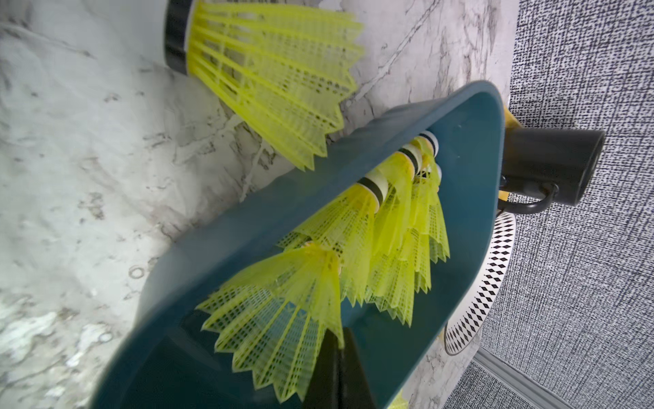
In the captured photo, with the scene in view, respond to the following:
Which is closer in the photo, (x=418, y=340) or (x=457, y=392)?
(x=418, y=340)

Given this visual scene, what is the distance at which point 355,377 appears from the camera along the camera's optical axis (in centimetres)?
6.7

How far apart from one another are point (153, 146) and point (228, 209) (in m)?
0.040

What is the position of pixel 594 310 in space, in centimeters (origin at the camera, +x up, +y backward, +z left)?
(-16.6, -39.9, -45.9)

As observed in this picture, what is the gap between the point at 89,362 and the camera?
0.335 feet

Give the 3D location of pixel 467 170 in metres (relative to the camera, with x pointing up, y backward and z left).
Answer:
(0.029, -0.184, -0.108)

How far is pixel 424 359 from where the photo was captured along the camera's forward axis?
0.381 m

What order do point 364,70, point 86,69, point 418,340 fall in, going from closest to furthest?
point 86,69, point 364,70, point 418,340

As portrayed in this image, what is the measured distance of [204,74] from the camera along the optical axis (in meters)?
0.083

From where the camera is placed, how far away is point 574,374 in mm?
483

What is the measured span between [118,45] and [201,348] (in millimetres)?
138

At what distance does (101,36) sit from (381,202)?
134 millimetres

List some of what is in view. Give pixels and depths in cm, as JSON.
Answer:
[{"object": "storage box", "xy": [470, 176], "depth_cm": 18.5}]

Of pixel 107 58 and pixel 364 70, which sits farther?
pixel 364 70

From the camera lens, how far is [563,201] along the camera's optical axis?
0.862 feet

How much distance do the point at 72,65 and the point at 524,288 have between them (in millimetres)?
660

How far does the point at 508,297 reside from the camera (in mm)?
511

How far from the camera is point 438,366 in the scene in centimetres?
43.8
